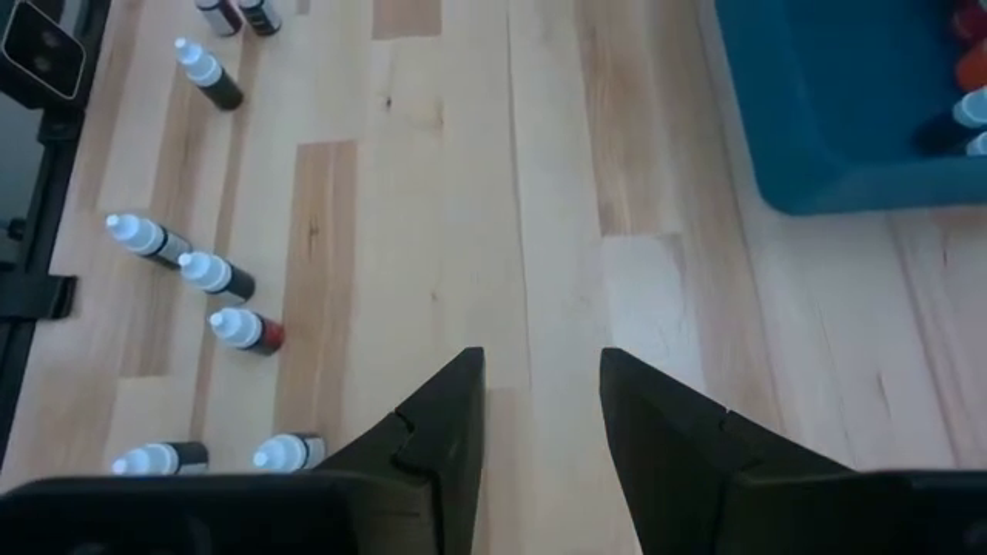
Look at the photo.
Q: Does the small bottle seen at <207, 74> appear on the right-hand side relative to the gripper?
A: nope
Q: From this vantage point, how far off is the white-capped bottle seen at <159, 460>? Answer in a sentence.
A: The estimated depth of the white-capped bottle seen at <159, 460> from the camera is 22.0 centimetres.
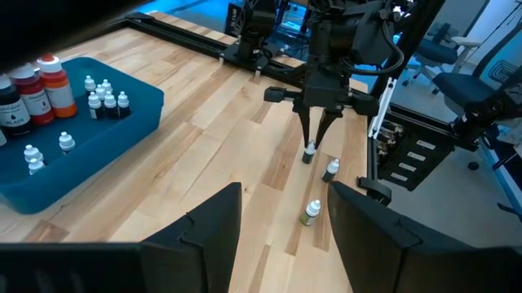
Q: Does the small bottle seen at <308, 216> appear on the right-hand side relative to the gripper?
A: yep
Q: From this vantage point, how far off is the white cap seen at <68, 143>? Answer in a sentence.
A: The estimated depth of the white cap seen at <68, 143> from the camera is 36.2 centimetres.
